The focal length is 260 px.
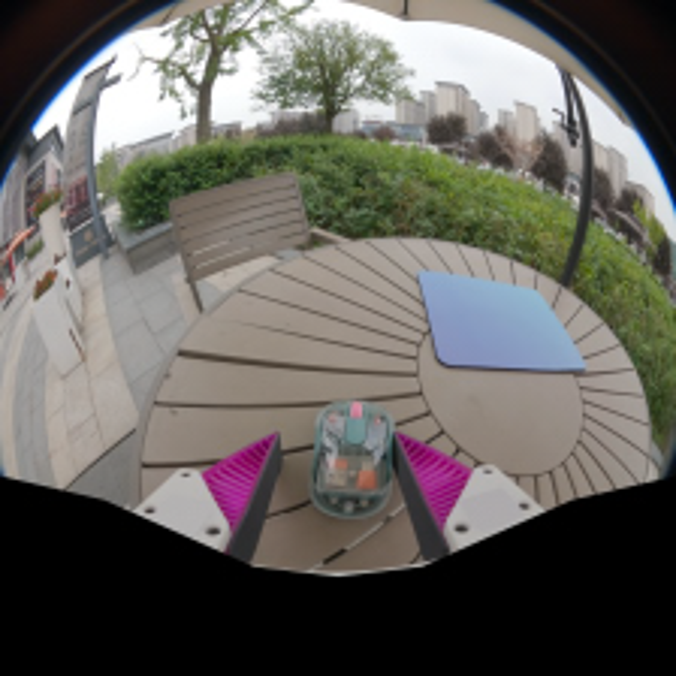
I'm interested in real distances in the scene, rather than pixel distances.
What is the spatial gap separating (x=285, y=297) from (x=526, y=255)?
4.860 feet

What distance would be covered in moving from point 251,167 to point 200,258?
9.337ft

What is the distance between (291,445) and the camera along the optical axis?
0.200m

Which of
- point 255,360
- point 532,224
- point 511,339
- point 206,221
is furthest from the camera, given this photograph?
point 532,224

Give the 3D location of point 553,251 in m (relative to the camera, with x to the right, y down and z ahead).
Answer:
(1.268, -0.501, 1.088)

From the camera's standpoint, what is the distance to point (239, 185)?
2.449 ft

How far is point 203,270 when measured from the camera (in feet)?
2.466

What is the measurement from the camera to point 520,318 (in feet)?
1.092

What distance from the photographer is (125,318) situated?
5.120ft

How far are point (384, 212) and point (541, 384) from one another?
6.261 ft

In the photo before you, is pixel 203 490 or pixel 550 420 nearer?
pixel 203 490

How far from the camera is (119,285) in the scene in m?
1.969

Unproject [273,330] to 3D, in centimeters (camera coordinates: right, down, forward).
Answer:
(-7.8, -0.8, 30.9)

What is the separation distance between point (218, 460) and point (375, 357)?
18.5 cm

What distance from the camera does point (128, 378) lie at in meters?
1.147

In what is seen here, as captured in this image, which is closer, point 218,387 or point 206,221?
point 218,387

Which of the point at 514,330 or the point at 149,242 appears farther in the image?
the point at 149,242

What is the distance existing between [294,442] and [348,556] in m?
0.105

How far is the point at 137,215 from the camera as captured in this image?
1991 mm

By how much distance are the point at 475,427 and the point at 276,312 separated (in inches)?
10.54

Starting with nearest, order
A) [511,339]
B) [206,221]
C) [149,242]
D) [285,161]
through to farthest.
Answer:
[511,339]
[206,221]
[149,242]
[285,161]

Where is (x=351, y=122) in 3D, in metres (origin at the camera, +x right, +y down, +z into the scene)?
(0.266, -4.355, 4.001)

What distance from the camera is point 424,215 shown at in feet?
5.442
